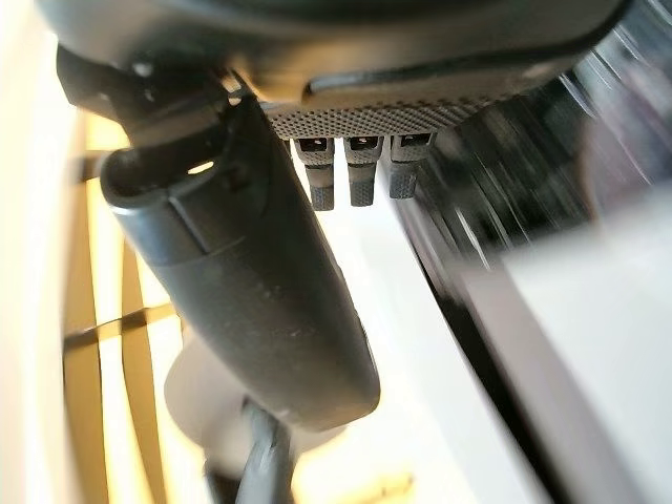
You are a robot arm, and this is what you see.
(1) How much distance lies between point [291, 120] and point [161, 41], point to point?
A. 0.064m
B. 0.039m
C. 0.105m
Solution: B
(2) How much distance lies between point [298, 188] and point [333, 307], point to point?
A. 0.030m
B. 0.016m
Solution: A
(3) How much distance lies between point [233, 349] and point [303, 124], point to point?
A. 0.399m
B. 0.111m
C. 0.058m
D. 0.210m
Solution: C
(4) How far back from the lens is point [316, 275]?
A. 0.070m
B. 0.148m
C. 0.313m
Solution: A
